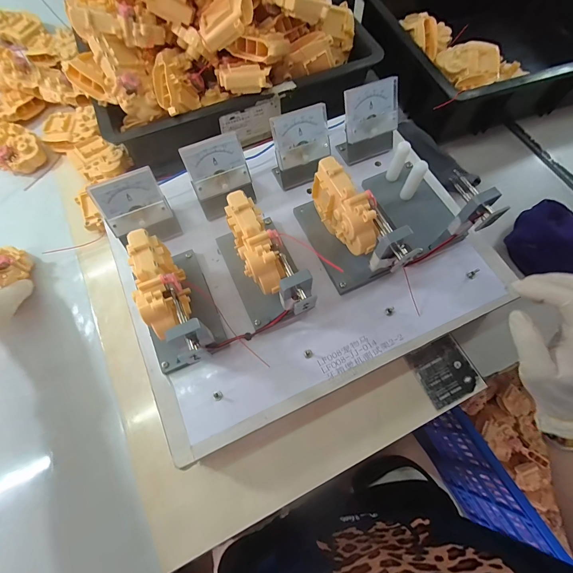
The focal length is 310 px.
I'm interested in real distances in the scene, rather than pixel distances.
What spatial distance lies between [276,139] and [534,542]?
3.257 ft

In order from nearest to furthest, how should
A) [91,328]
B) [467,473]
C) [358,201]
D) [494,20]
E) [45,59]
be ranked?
1. [358,201]
2. [91,328]
3. [45,59]
4. [494,20]
5. [467,473]

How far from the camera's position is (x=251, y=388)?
305 mm

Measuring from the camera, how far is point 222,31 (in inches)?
14.45

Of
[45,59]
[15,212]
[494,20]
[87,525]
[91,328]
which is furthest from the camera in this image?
[494,20]

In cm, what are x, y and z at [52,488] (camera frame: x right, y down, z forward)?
(-25.8, 22.2, 34.1)

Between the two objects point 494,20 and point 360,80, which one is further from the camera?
point 494,20

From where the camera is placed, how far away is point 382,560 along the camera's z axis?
0.840 ft

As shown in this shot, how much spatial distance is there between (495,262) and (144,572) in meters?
0.489

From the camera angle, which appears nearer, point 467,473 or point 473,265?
point 473,265

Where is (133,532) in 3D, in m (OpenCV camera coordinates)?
(-0.158, 0.253, 0.318)

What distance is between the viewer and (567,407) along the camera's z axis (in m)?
0.272

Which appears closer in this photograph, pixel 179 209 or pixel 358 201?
pixel 358 201

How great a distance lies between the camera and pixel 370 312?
1.089 ft

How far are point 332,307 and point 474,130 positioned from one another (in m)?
0.398

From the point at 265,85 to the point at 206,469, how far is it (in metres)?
0.475

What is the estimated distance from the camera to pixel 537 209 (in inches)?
16.92

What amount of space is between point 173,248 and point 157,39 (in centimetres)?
26.9

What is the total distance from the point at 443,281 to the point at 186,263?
28.4 cm

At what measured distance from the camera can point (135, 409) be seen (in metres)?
0.363

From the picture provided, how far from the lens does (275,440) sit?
358mm

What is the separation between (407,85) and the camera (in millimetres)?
482

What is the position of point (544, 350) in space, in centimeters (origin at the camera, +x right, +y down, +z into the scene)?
(21.8, 5.4, 26.2)
